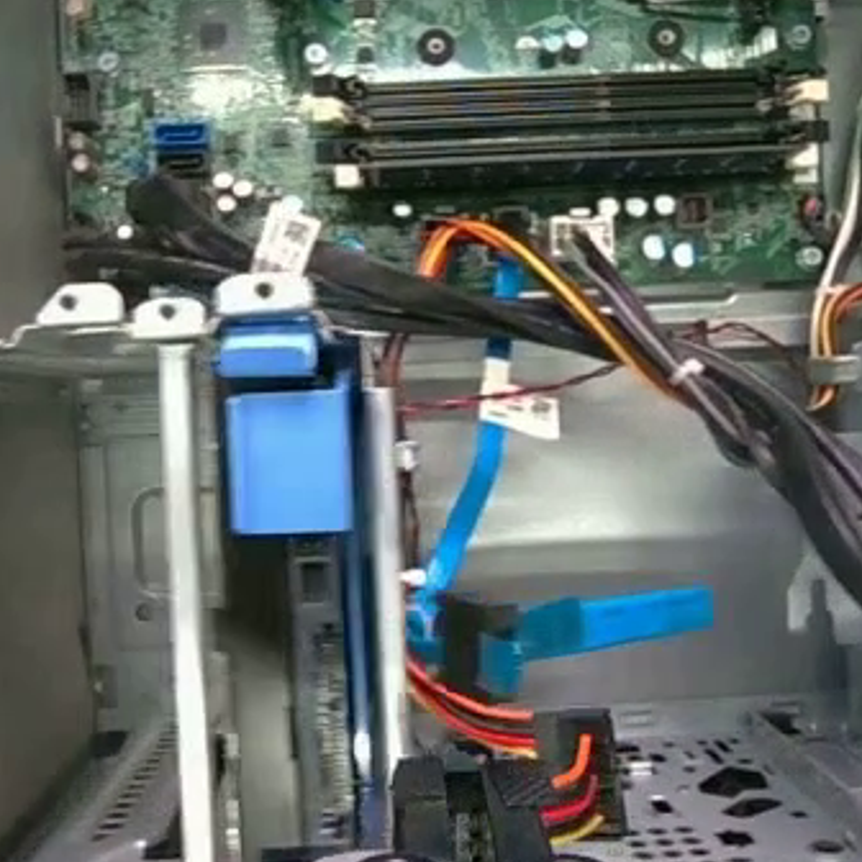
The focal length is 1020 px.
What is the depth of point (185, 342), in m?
0.189
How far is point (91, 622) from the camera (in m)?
0.336
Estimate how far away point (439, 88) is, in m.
0.322
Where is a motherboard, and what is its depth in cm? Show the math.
Position in the image: (401, 8)
Edges: (62, 37), (822, 37)
Apparent size = 822 - 62 = 760 px
Physical size ≈ 24.5 cm
Distance from the camera = focal length · physical size / apparent size = 1020 · 24.5 / 760 = 32.9 cm
